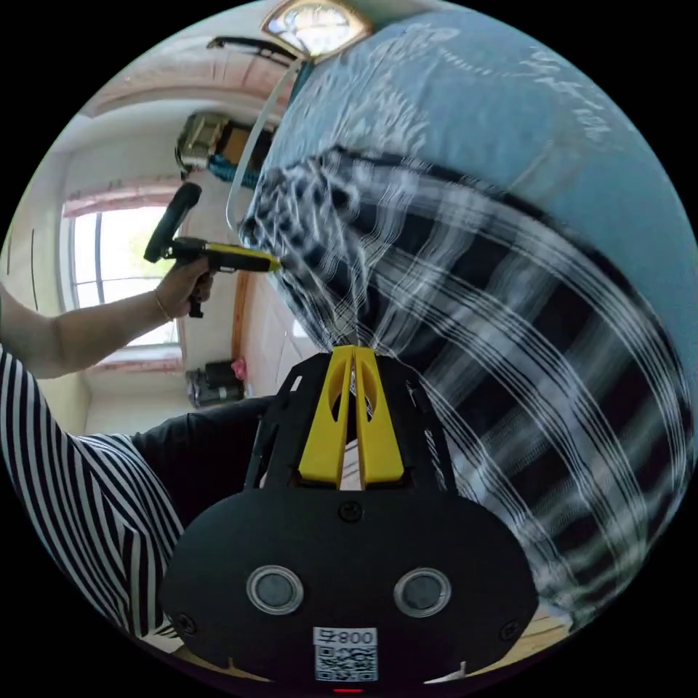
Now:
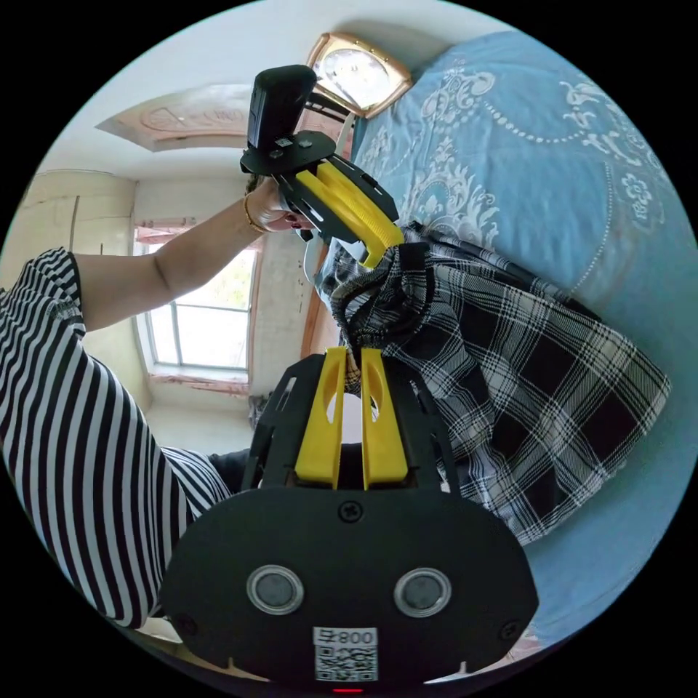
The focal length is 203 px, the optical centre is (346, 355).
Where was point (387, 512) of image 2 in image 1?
on the gripper
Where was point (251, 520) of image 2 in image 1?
on the gripper
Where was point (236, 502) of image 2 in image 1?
on the gripper
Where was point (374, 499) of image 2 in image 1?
on the gripper
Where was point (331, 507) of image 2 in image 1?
on the gripper
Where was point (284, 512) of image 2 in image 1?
on the gripper
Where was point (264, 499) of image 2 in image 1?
on the gripper
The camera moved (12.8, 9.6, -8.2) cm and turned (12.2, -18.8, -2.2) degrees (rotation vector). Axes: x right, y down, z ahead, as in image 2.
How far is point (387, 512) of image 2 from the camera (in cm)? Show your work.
Match in image 1: it moves with the camera, so can't triangulate
Depth by eye ~ 4.4 cm
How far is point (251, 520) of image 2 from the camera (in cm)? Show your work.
Match in image 1: it moves with the camera, so can't triangulate
Depth by eye ~ 4.0 cm
